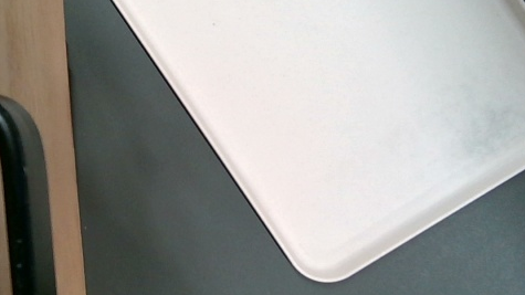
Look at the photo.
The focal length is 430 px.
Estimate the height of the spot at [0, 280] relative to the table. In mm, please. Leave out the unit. 232
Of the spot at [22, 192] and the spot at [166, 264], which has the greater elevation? spot at [22, 192]
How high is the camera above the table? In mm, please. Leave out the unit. 377
